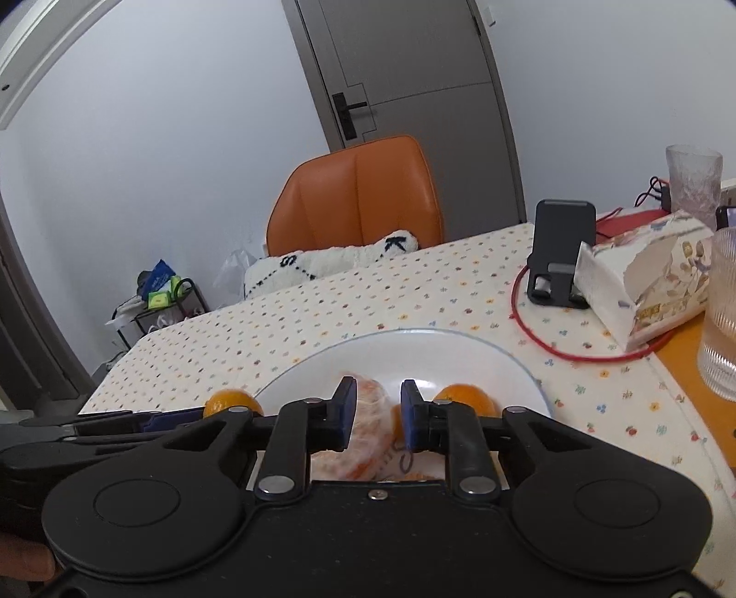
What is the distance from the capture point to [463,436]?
7.8cm

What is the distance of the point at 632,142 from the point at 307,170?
869mm

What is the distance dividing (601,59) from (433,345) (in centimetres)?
96.0

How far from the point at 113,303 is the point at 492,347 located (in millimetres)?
2514

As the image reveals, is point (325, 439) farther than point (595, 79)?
No

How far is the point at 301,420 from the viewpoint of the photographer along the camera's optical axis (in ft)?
0.277

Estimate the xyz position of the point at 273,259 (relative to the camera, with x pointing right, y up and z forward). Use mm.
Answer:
(-255, 108, 807)

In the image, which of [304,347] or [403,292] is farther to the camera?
[403,292]

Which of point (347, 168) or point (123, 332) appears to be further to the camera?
point (123, 332)

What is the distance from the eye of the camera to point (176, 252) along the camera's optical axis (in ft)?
5.632

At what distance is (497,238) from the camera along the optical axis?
442mm

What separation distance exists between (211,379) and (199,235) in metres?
1.617

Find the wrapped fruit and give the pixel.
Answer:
[375,406]

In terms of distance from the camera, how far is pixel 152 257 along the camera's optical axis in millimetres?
1724

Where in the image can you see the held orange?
[232,401]

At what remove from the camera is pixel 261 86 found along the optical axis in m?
1.330

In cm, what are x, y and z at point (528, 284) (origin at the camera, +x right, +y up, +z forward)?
(14.2, 1.9, 30.4)

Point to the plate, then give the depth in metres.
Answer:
(414, 331), 0.251 metres

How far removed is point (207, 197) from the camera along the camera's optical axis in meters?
1.580

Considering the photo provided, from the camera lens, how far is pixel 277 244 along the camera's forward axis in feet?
2.697
